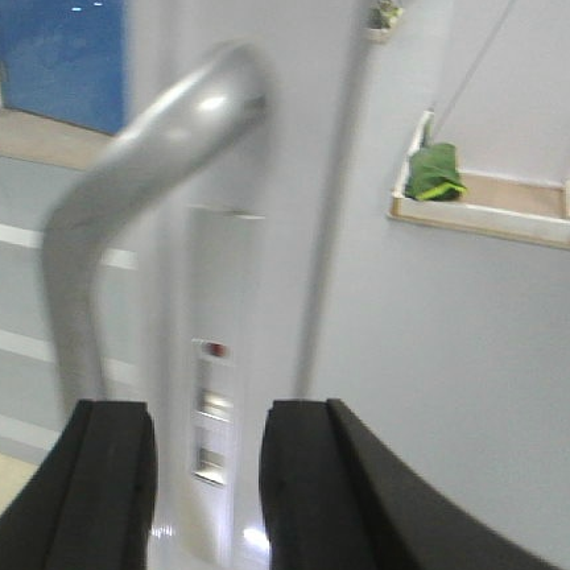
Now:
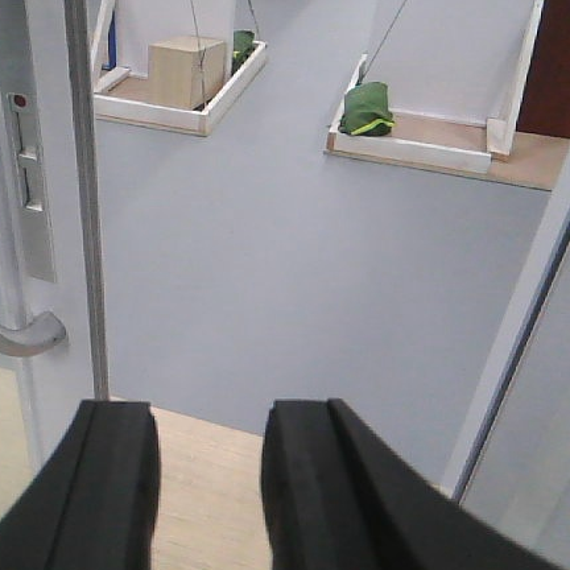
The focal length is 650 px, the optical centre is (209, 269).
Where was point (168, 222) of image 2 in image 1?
hidden
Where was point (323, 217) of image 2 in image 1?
[388, 289]
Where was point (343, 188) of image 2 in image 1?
[409, 256]
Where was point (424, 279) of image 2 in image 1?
[509, 365]
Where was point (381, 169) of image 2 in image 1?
[451, 236]
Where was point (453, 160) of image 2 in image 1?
[532, 227]
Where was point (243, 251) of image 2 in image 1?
hidden
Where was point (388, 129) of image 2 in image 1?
[458, 194]
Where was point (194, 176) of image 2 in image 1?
hidden
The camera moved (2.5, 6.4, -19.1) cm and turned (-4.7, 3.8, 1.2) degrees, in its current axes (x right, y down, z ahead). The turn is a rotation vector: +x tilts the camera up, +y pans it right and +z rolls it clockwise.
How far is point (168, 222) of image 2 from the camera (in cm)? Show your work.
Match in image 1: hidden, so can't triangulate
Depth by eye ≈ 212.2 cm
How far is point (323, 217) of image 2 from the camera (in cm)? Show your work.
Match in image 1: (388, 289)
Lens distortion: small
Corrected for the turn = (388, 289) rotated by (4.7, -3.8, -1.2) degrees = (342, 232)
Disparity in x = 342 − 323 = 19 px
Pixels from centre = 342 − 209 = 133 px
Depth = (focal length × move right − pixels from centre × move ahead) / disparity = (650 × 2.5 − 133 × (-19.1)) / 19 = (1625 − (-2540.3)) / 19 = 4165.3 / 19 = 219.2 cm
